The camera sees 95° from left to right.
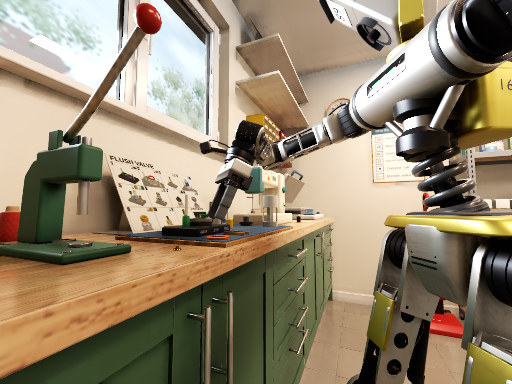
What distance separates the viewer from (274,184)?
132.9 cm

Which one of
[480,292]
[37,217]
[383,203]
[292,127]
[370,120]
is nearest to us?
[480,292]

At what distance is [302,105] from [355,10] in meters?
2.31

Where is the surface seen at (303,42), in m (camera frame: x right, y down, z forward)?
(0.452, -1.424, 2.220)

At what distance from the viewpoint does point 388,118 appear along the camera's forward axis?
0.55 m

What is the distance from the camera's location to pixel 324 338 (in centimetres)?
171.0

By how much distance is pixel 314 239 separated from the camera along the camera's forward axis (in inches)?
61.61

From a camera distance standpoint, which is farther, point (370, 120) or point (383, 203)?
point (383, 203)

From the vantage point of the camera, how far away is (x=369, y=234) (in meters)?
2.36

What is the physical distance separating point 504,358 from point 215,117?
1.63m

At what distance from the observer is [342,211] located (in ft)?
8.12

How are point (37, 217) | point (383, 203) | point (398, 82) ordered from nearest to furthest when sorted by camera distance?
point (37, 217)
point (398, 82)
point (383, 203)

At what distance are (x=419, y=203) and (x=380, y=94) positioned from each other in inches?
84.80

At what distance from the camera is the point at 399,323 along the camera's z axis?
1.779ft

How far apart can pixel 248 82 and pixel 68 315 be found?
1829mm

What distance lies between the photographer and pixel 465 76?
1.212 ft

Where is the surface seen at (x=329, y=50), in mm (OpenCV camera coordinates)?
(735, -1415, 2332)

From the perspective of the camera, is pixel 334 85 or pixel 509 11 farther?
pixel 334 85

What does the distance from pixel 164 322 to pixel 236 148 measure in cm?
35.7

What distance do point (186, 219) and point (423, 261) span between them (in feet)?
1.74

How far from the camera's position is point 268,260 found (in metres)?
0.75

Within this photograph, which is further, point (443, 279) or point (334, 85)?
point (334, 85)

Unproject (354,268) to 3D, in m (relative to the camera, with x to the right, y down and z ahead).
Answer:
(1.010, 0.784, 2.390)
